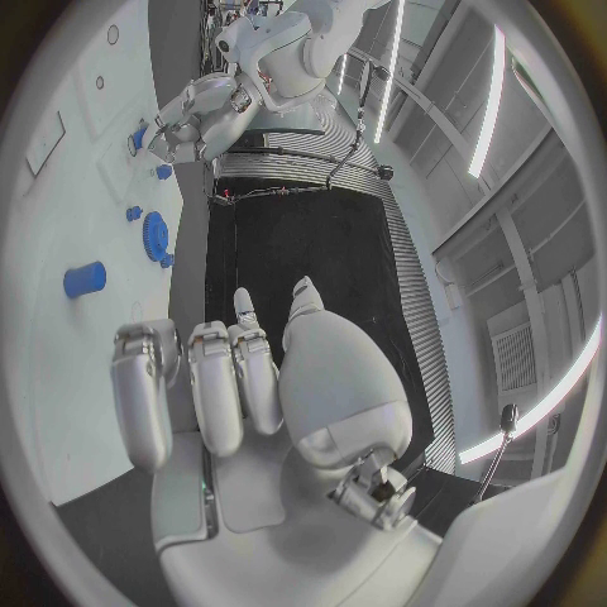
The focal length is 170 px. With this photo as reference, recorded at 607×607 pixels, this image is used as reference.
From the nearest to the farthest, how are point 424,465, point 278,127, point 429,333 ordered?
point 278,127 → point 424,465 → point 429,333

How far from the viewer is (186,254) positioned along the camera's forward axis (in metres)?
0.355

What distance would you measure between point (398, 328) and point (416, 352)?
265 mm

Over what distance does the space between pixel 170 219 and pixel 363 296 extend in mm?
1071

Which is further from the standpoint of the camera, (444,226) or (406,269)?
(444,226)

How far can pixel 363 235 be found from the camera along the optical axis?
119.4 cm

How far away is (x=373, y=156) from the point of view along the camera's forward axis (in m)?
1.821

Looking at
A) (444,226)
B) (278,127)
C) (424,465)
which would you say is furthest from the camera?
(444,226)

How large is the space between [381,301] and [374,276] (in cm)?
15.3

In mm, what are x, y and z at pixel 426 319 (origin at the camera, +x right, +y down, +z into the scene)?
(1173, 116, 1295)

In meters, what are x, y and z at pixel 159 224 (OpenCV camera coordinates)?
(-0.203, -0.093, 0.191)

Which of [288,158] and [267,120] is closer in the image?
[267,120]

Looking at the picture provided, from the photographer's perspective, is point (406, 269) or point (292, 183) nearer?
point (292, 183)

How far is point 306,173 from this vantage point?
1112 millimetres

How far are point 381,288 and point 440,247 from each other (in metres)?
1.233

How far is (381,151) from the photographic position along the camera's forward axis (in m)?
1.947

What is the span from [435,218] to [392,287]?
1.668 m

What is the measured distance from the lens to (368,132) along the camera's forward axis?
81.15 inches

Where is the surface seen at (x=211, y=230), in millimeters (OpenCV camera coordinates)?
(-468, -315, 823)

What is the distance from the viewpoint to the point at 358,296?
1.065m

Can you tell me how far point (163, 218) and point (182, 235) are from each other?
10.7 centimetres

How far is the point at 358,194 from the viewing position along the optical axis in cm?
128.3

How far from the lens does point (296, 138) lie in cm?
144.6
